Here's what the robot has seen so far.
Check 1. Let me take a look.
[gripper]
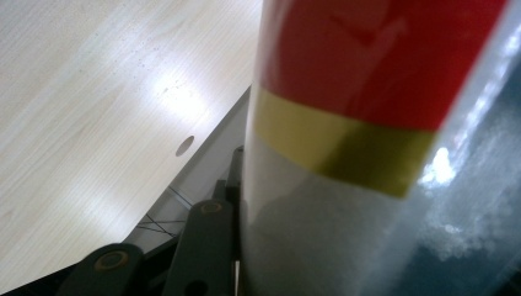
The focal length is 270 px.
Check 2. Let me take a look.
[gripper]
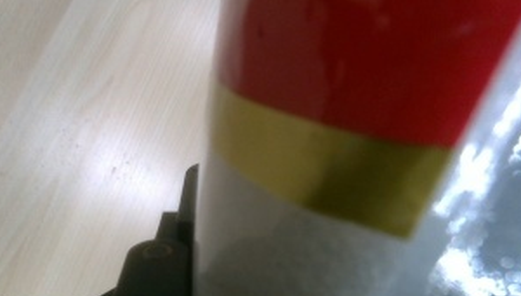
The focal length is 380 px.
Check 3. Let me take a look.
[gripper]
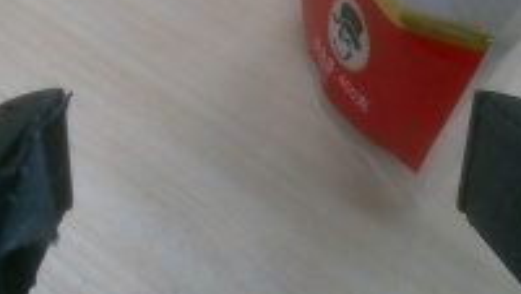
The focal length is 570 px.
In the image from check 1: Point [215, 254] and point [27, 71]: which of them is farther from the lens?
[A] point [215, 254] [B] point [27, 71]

[B] point [27, 71]

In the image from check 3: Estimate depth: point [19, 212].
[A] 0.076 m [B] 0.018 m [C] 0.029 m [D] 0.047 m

[A] 0.076 m

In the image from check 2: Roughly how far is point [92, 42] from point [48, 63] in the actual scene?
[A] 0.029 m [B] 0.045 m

[B] 0.045 m

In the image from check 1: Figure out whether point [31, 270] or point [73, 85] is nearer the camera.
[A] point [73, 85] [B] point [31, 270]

[A] point [73, 85]

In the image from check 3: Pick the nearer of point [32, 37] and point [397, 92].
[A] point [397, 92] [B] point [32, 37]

[A] point [397, 92]

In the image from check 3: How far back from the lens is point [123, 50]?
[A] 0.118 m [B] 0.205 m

[B] 0.205 m

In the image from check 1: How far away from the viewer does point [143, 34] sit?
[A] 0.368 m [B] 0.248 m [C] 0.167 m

[B] 0.248 m

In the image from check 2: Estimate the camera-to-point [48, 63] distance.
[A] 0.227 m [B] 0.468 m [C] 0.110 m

[A] 0.227 m

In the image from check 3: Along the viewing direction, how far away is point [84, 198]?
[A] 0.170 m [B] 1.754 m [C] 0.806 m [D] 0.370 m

[A] 0.170 m

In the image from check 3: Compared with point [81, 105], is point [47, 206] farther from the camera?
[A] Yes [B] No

[B] No

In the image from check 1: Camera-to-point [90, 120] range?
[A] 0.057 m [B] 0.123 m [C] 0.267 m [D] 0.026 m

[C] 0.267 m

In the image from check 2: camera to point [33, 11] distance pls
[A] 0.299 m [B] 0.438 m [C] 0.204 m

[C] 0.204 m

